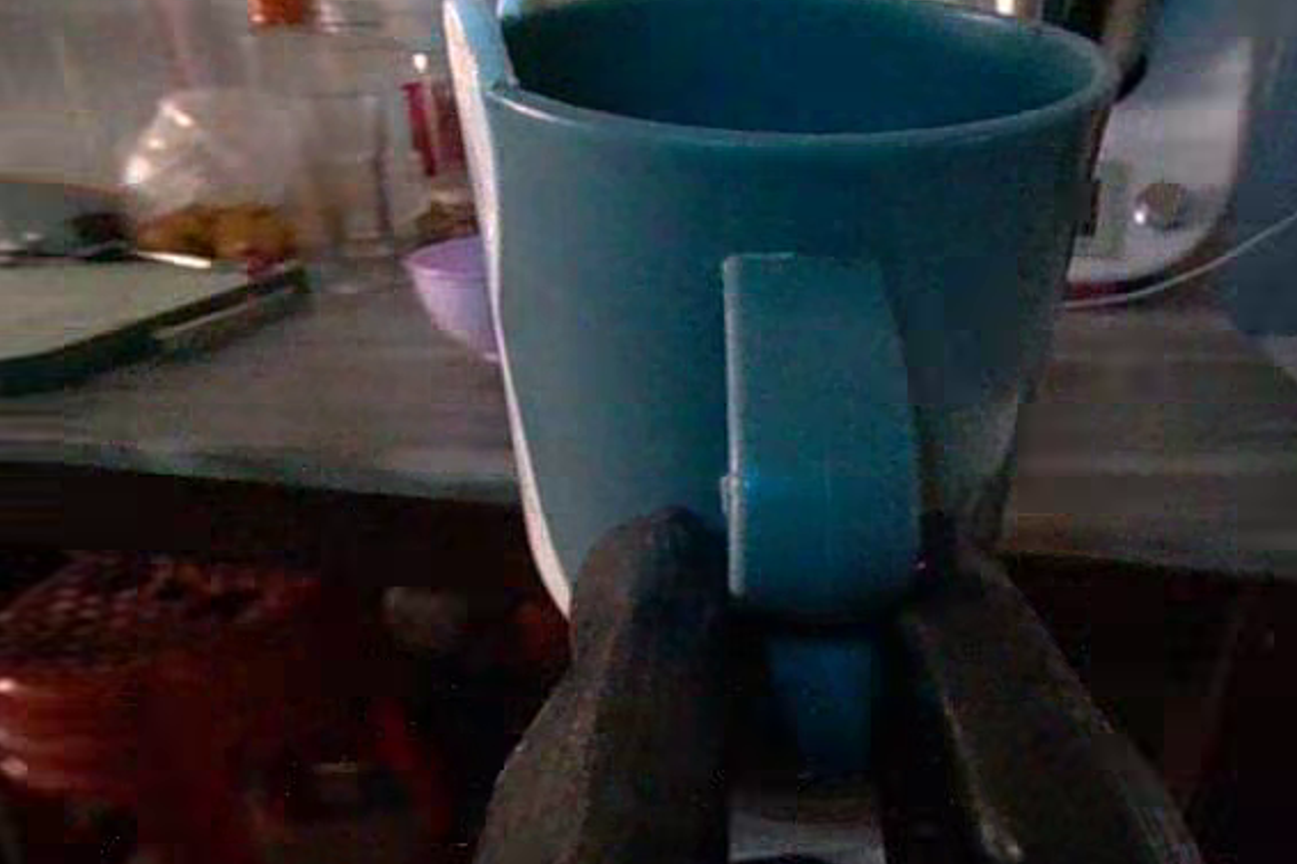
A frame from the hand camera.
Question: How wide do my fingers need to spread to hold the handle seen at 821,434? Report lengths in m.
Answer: 0.015 meters

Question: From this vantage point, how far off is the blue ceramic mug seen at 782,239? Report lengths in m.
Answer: 0.082 meters

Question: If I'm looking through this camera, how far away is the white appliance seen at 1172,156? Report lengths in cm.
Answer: 65.3 centimeters

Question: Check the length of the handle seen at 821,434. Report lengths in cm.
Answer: 3.2 centimeters

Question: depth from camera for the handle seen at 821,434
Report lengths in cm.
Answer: 7.2 centimeters

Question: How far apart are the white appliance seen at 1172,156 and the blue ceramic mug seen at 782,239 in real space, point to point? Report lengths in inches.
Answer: 27.0 inches

